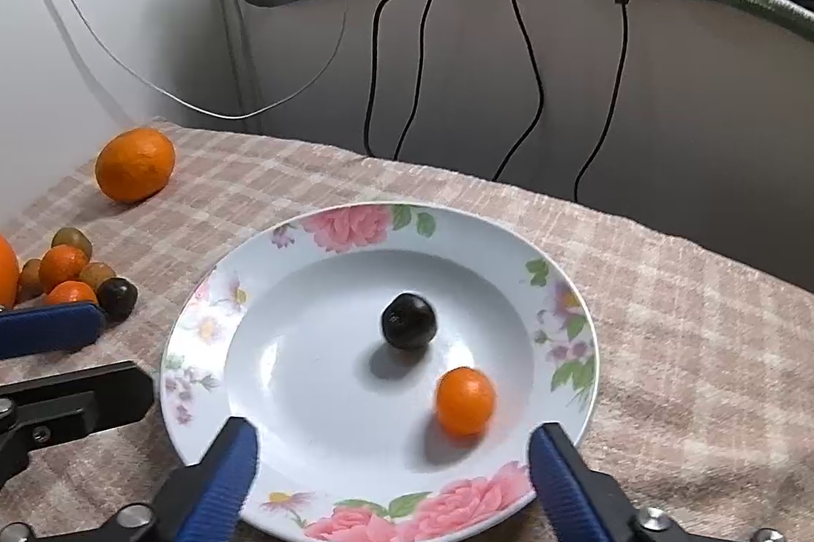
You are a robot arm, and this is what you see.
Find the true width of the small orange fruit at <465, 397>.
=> 23 mm
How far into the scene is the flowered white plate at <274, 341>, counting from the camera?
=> 207 mm
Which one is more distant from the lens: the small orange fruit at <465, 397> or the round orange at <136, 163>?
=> The round orange
